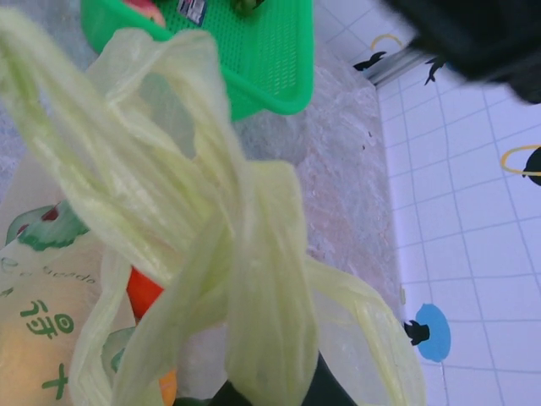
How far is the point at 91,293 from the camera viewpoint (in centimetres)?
21.2

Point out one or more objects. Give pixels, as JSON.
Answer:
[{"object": "orange fruit", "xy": [144, 291]}, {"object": "loose twist", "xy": [246, 220]}]

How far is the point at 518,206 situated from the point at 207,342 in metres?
0.498

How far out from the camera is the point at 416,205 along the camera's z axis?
0.638 meters

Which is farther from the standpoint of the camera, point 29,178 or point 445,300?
point 445,300

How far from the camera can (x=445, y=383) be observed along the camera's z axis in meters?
0.507

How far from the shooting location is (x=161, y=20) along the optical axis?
329 mm

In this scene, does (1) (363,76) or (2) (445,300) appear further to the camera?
(1) (363,76)

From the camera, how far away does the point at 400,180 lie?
681 mm

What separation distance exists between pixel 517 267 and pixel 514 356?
12.4 cm

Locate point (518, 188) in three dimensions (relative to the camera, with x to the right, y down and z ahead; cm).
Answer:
(38.4, -2.4, 51.2)

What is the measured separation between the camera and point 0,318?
18.7cm

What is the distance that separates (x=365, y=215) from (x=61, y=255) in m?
0.464

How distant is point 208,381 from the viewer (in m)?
0.296

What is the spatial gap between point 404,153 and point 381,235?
0.213m

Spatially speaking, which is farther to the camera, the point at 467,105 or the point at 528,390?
the point at 467,105

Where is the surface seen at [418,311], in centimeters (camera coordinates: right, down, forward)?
(25.1, 18.8, 57.2)

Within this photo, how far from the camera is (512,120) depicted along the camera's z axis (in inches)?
21.60
